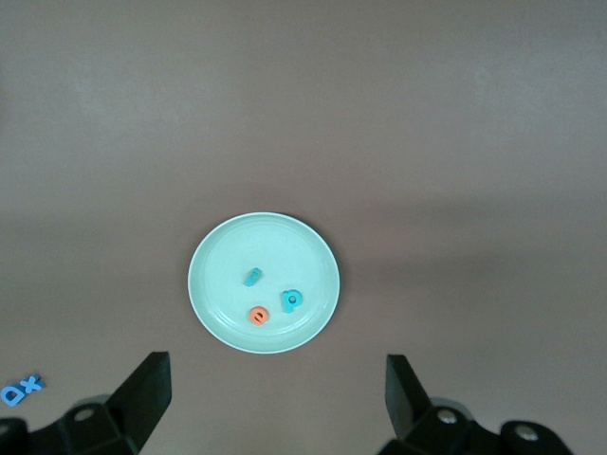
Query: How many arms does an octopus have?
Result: An octopus has eight arms.
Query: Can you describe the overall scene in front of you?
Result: You are looking down at a plain greyish-brown surface with a round, pale turquoise plate near the middle, holding a few small colourful pieces. Two more small blue pieces lie on the surface at the lower left. Your dark gripper fingers show at the bottom corners.
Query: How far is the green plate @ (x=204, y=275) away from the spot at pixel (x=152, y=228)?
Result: 9.3 cm.
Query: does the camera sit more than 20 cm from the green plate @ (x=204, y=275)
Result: Yep.
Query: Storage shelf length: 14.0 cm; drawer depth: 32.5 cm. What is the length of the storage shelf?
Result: The storage shelf is 14.0 cm long.
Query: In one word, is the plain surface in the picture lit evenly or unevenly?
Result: Unevenly
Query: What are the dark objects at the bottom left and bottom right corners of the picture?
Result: Your gripper fingers
